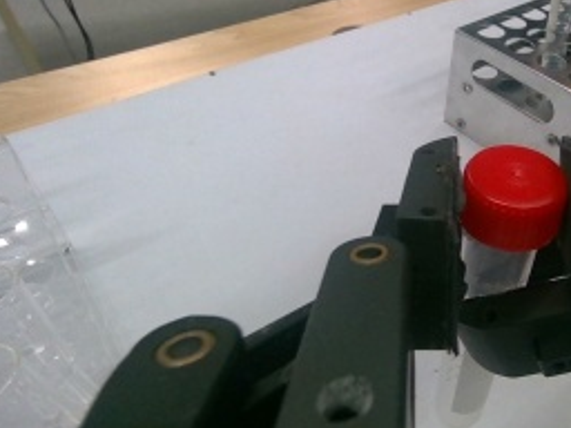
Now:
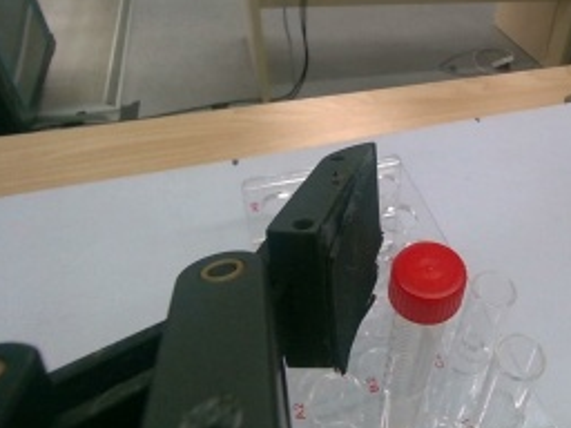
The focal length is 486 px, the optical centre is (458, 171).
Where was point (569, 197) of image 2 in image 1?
[317, 138]
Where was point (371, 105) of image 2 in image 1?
[83, 80]
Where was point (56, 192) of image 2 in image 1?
out of view
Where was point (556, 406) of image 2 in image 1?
hidden
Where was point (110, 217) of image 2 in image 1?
out of view
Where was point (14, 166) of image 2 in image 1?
out of view
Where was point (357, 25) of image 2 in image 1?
out of view
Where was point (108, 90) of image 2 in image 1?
out of view
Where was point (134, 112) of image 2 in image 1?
out of view
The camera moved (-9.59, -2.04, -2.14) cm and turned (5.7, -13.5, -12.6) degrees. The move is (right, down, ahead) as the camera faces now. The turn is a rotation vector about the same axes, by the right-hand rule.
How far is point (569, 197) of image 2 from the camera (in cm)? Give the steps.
Same point in image 1: (317, 138)
Lens distortion: small
Corrected for the turn = (317, 138) rotated by (-5.7, 13.5, 12.6) degrees = (440, 170)
Parallax in x = 440 - 569 = -129 px
Pixels from centre = 440 - 458 = -18 px
Depth = (focal length * move right - pixels from centre * move ahead) / parallax = (486 * (-9.59) - (-18) * (-2.14)) / (-129) = (-4660.74 - 38.52) / (-129) = -4699.26 / (-129) = 36.4 cm
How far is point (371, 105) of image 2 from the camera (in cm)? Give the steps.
Same point in image 1: (83, 80)
Lens distortion: small
Corrected for the turn = (83, 80) rotated by (-5.7, 13.5, 12.6) degrees = (263, 81)
Parallax in x = 263 - 371 = -108 px
Pixels from centre = 263 - 458 = -195 px
Depth = (focal length * move right - pixels from centre * move ahead) / parallax = (486 * (-9.59) - (-195) * (-2.14)) / (-108) = (-4660.74 - 417.3) / (-108) = -5078.04 / (-108) = 47.0 cm
